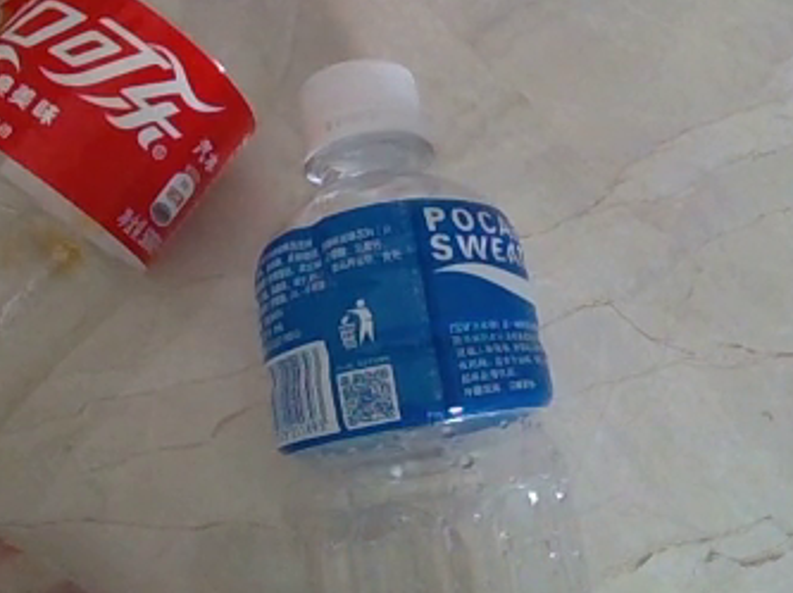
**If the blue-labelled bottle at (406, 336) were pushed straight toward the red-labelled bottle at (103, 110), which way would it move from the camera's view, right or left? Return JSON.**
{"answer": "left"}

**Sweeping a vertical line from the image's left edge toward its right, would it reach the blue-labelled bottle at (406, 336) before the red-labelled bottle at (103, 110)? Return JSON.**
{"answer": "no"}

